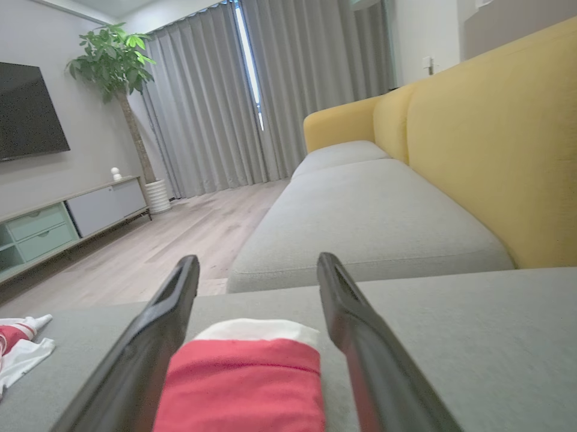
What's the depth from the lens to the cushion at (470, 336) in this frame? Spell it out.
twenty-nine centimetres
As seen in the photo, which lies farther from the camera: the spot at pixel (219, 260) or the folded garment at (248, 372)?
the spot at pixel (219, 260)
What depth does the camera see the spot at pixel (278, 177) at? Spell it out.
three hundred eighty-four centimetres
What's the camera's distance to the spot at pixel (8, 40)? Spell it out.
two hundred fifteen centimetres
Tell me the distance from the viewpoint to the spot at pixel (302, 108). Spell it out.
three hundred fifty-seven centimetres
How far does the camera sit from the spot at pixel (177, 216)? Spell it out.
two hundred ninety-seven centimetres
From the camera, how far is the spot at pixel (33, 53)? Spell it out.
two hundred thirty-seven centimetres
